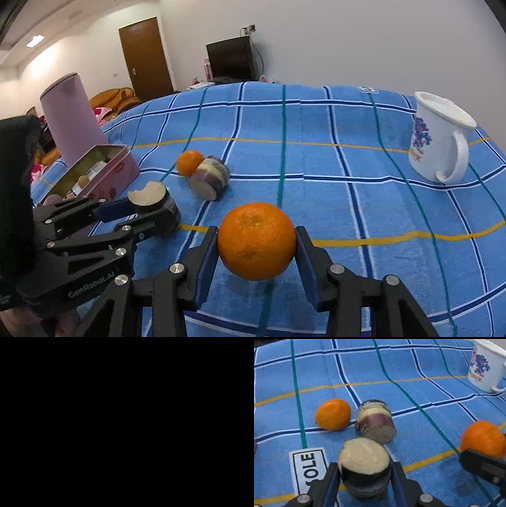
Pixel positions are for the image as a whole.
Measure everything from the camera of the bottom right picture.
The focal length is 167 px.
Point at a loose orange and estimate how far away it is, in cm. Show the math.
Pixel: (333, 414)
Opposite edges: (314, 414), (351, 414)
Size in the image = 351 - 314 = 37 px
Actual size ~ 4.1 cm
Depth = focal length * actual size / size in the image = 167 * 4.1 / 37 = 18.5 cm
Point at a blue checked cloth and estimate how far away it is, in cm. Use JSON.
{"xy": [397, 369], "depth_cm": 29.8}
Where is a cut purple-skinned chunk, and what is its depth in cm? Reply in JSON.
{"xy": [364, 470], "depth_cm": 9.8}
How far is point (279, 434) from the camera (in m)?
0.18
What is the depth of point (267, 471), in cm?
14.3
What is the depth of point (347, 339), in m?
0.28
